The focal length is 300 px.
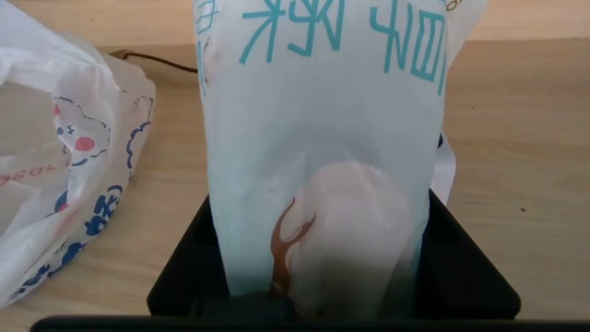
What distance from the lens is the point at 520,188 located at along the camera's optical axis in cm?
24.0

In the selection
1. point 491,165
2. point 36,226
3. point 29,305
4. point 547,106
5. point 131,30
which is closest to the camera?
point 36,226

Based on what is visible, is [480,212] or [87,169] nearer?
[87,169]

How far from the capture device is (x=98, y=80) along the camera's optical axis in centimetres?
22.4

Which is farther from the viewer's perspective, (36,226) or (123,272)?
(123,272)

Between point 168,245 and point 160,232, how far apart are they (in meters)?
0.01

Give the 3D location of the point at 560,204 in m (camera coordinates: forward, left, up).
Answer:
(0.228, -0.200, -0.027)

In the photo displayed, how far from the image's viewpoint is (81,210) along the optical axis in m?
0.19

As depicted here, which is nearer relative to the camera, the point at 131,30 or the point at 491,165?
the point at 491,165

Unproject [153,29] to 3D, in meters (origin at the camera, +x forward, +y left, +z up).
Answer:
(0.483, 0.228, 0.222)

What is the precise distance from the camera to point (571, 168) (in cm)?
25.2

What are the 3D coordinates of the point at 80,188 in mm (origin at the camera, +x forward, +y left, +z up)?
(176, 126, -12)

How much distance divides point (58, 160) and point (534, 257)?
0.40 metres

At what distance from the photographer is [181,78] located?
399mm

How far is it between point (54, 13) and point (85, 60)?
1.268ft

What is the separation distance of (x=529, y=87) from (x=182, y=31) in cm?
48.2

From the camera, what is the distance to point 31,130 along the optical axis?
0.32 m

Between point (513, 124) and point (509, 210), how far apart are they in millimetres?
117

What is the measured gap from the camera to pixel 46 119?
327 mm

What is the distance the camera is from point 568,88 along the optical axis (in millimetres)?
333

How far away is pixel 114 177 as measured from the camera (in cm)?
22.6

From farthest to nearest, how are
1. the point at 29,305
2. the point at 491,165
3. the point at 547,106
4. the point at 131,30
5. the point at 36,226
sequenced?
the point at 131,30
the point at 547,106
the point at 491,165
the point at 29,305
the point at 36,226

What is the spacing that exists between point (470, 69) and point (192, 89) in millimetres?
348
